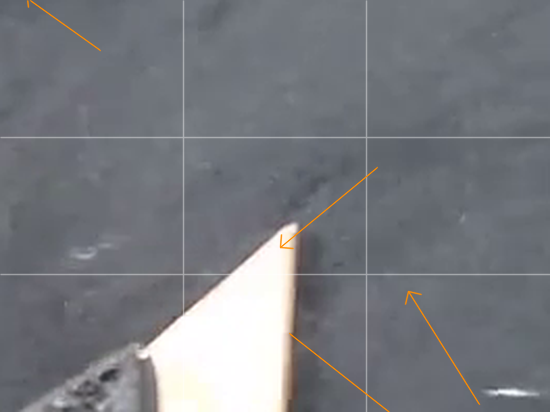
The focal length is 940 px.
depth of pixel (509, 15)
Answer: Roughly 4.8 inches from the viewpoint.
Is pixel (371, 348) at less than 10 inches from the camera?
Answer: Yes
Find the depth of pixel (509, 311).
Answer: Maybe 4.8 inches.
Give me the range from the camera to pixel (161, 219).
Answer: Close to 4.8 inches.
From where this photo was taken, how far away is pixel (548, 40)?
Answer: Depth: 4.8 inches.
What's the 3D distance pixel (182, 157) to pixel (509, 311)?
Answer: I get 1.8 inches.
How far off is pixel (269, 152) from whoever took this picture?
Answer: Pixel (269, 152) sits about 4.8 inches away.
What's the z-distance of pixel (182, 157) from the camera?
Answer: 4.9 inches or so.
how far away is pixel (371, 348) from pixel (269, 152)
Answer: It comes to 1.1 inches.
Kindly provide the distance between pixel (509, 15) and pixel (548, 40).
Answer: About 0.2 inches apart.
